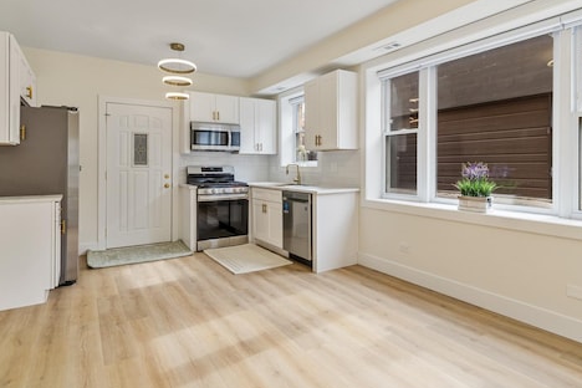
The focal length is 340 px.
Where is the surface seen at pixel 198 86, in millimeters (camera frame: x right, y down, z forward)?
(-1509, -1763, 5603)

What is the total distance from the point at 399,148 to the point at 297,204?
140cm

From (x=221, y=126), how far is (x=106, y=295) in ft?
9.75

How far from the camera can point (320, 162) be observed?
16.2 ft

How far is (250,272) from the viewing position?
398 cm

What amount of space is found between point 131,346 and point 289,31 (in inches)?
133

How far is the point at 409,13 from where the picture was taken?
302 centimetres

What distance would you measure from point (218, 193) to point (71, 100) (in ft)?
7.57

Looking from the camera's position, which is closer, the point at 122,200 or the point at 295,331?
the point at 295,331

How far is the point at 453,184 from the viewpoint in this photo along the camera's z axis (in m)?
3.50

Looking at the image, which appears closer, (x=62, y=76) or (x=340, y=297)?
(x=340, y=297)

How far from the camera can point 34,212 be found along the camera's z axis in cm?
310

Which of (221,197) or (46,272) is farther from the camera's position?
(221,197)

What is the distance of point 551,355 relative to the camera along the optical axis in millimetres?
2202

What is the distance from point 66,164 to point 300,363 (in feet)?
9.88

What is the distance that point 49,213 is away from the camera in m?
3.15

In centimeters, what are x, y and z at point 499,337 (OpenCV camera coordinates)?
(147, 101, 243)

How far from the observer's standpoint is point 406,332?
2.53 metres

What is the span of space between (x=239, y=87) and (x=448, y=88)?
11.9ft

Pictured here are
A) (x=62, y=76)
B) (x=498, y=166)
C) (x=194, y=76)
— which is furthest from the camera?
(x=194, y=76)

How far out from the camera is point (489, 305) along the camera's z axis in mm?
2873

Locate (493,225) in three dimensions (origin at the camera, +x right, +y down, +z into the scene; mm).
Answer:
(1691, 262, 2847)

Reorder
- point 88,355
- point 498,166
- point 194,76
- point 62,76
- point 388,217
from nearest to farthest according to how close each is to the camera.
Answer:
point 88,355
point 498,166
point 388,217
point 62,76
point 194,76
